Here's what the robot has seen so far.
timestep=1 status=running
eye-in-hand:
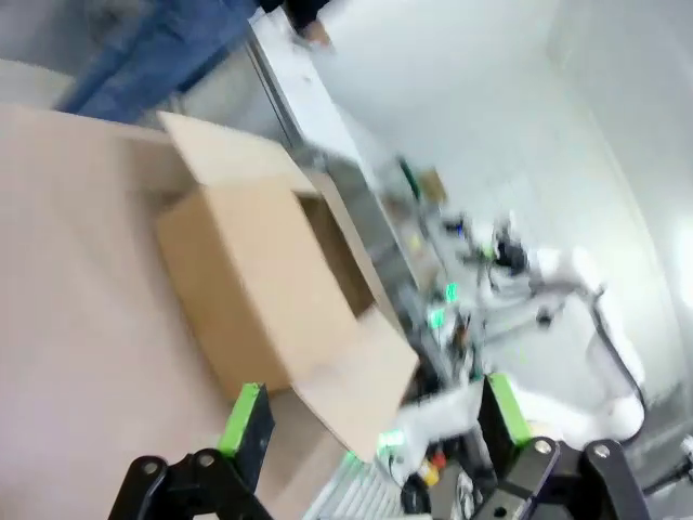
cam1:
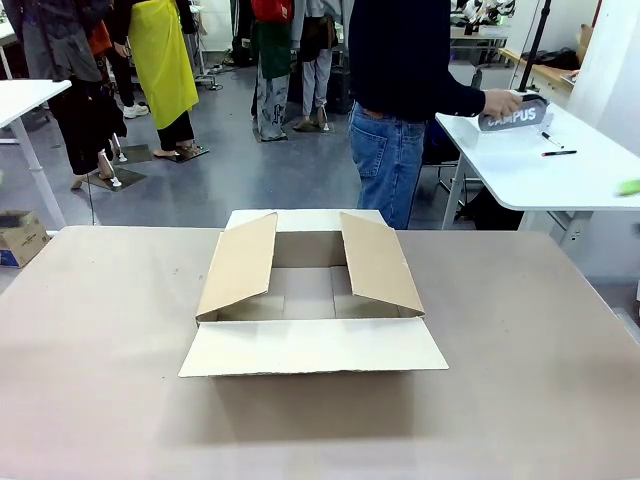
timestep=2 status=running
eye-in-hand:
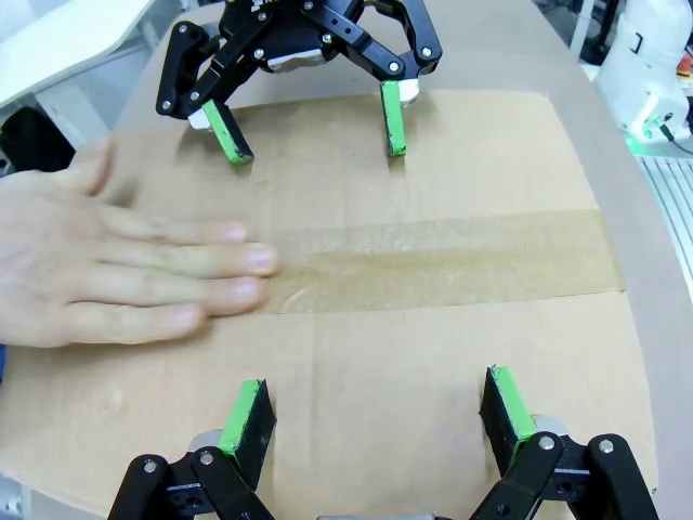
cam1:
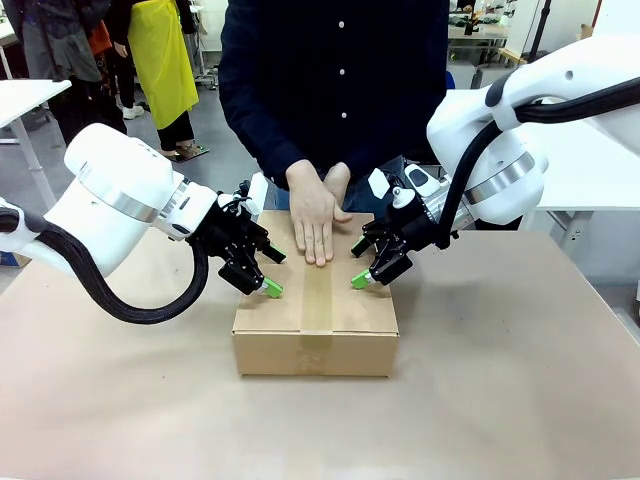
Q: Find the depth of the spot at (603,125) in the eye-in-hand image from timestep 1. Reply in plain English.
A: The estimated depth of the spot at (603,125) in the eye-in-hand image from timestep 1 from the camera is 8.2 ft.
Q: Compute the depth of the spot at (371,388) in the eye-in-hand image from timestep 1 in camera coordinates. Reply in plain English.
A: The spot at (371,388) in the eye-in-hand image from timestep 1 has a depth from the camera of 1.7 ft.
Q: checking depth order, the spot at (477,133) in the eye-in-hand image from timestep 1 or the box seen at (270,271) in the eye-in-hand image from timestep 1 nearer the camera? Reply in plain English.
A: Depth-wise, of the spot at (477,133) in the eye-in-hand image from timestep 1 and the box seen at (270,271) in the eye-in-hand image from timestep 1, the nearer is the box seen at (270,271) in the eye-in-hand image from timestep 1.
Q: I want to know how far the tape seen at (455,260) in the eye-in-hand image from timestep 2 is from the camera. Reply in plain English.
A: The distance from the camera to the tape seen at (455,260) in the eye-in-hand image from timestep 2 is 0.6 ft.
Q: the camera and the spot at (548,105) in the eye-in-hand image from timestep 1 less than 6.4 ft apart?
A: no
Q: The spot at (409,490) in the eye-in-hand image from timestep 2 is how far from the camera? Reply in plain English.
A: Along the camera's viewing axis, the spot at (409,490) in the eye-in-hand image from timestep 2 is 0.4 ft out.
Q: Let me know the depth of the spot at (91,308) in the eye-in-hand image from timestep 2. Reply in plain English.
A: The z-distance from the camera to the spot at (91,308) in the eye-in-hand image from timestep 2 is 0.5 ft.
